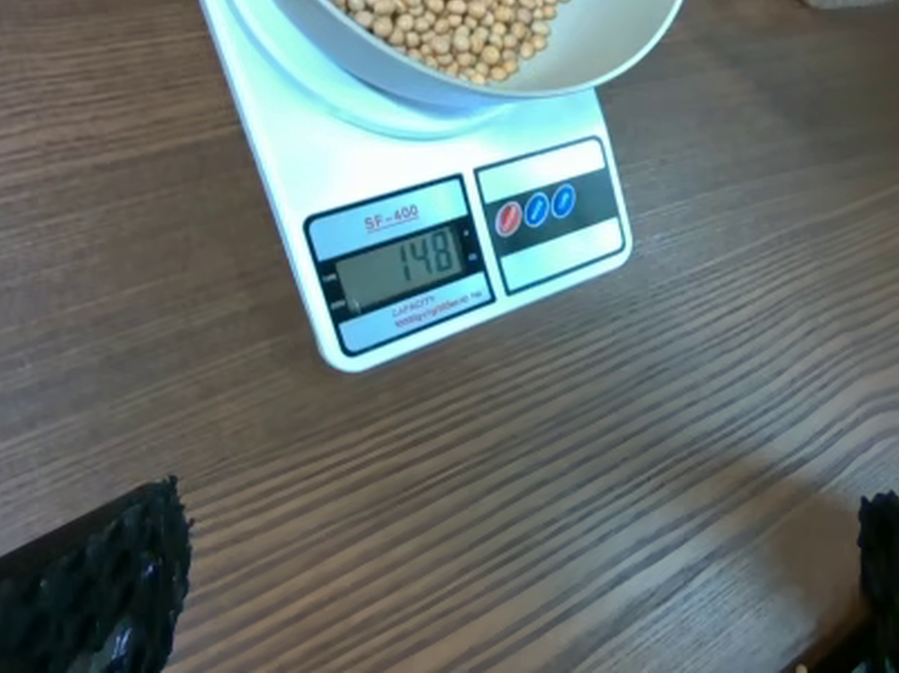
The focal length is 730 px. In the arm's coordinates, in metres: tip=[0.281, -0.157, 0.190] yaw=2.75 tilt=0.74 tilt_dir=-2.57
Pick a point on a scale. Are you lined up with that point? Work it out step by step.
Scale: at (447, 209)
Where the gripper would land, going straight down: (288, 421)
Offset right in the image: about 0.054 m
Offset up in the image: about 0.084 m
Image right, in the arm's axes = (cos(yaw), sin(yaw)) = (cos(2.75), sin(2.75)) = (-0.924, 0.382)
Image up, in the arm's axes = (-sin(yaw), cos(yaw)) = (-0.382, -0.924)
Move = offset right * image right + offset up * image up = 0.054 * (-0.924, 0.382) + 0.084 * (-0.382, -0.924) = (-0.082, -0.057) m
Goal = tip + move = (0.281, -0.157) + (-0.082, -0.057) = (0.199, -0.214) m
Distance to move = sqrt((-0.082)^2 + (-0.057)^2) = 0.100 m
Lined up (within 0.02 m)? 0.100 >= 0.02, so no
